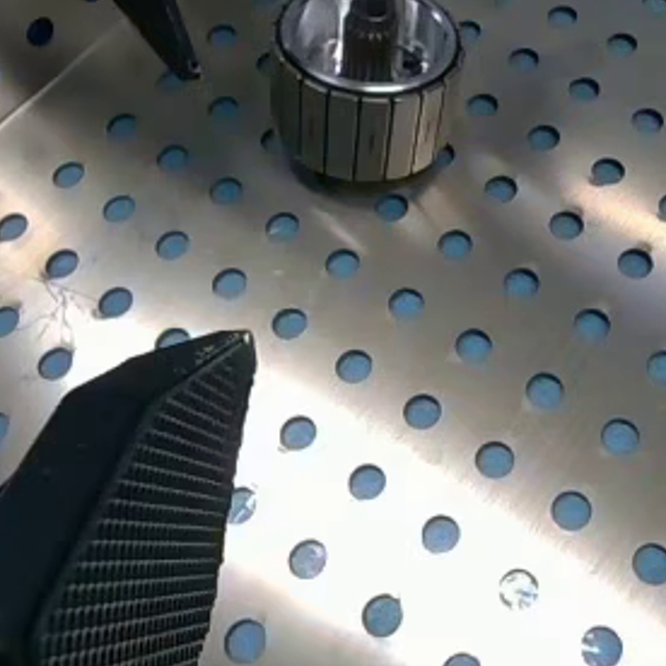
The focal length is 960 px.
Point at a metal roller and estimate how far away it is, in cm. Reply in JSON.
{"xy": [367, 51], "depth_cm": 18.8}
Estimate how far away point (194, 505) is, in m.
0.083
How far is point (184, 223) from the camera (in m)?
0.203
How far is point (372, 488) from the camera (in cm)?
17.3
